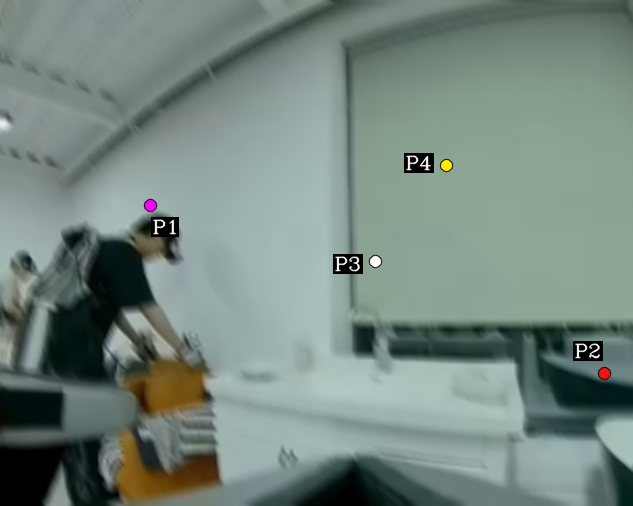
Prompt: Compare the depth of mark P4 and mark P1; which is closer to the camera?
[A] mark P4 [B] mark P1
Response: A

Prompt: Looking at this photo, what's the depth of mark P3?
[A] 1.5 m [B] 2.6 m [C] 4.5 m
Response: A

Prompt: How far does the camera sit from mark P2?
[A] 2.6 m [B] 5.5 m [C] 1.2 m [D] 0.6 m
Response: C

